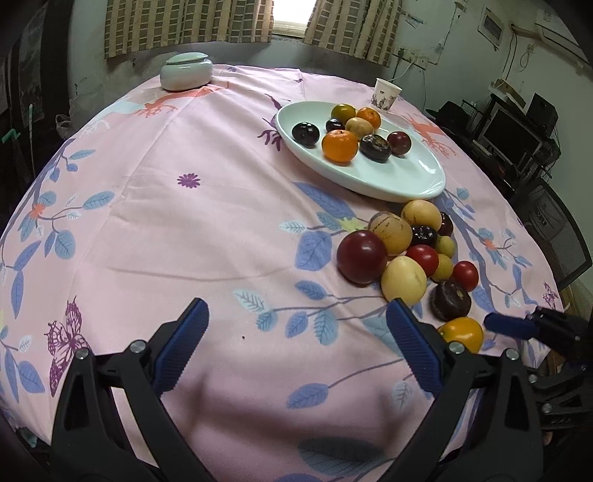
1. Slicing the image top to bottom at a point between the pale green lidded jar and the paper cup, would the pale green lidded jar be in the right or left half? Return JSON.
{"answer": "left"}
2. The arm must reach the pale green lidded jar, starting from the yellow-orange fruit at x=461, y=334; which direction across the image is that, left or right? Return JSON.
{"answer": "left"}
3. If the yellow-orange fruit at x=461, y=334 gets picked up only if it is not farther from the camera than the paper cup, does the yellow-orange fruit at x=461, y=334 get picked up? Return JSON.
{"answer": "yes"}
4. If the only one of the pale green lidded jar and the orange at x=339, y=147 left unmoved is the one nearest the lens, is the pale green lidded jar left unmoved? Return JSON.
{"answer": "no"}
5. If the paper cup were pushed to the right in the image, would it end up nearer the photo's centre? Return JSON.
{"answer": "no"}
